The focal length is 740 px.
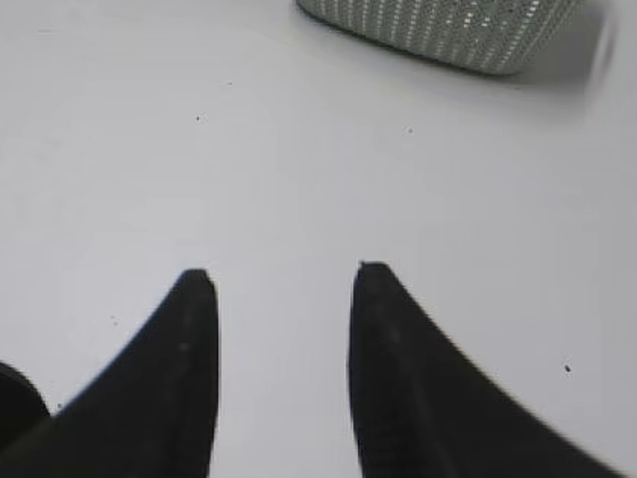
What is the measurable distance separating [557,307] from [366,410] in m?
0.305

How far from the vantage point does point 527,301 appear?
15.36 inches

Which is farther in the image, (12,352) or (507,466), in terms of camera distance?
(12,352)

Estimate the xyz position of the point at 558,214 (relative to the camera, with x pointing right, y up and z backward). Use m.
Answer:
(0.135, 0.014, -0.424)

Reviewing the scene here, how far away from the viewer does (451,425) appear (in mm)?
78

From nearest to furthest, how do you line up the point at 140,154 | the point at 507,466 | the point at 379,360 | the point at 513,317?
1. the point at 507,466
2. the point at 379,360
3. the point at 513,317
4. the point at 140,154

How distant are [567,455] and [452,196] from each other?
0.357 meters

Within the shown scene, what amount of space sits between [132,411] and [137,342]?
0.016m

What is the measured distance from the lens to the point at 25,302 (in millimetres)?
361

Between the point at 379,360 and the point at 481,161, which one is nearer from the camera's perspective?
the point at 379,360

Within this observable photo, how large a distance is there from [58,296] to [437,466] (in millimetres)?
324

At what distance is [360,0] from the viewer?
457 mm

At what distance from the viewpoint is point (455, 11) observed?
436 mm

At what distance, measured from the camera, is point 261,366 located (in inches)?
13.99

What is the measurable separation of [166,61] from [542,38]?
0.760 feet

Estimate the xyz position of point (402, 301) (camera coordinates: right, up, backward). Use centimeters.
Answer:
(1.2, -0.9, -10.6)

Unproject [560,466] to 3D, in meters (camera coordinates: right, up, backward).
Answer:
(0.022, -0.021, -0.071)

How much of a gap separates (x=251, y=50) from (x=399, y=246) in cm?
17.0

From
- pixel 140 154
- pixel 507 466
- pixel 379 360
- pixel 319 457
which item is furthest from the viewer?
pixel 140 154

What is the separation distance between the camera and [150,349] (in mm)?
92

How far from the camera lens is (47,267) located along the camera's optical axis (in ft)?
1.223

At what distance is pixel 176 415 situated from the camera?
0.266ft

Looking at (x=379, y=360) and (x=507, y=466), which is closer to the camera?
(x=507, y=466)
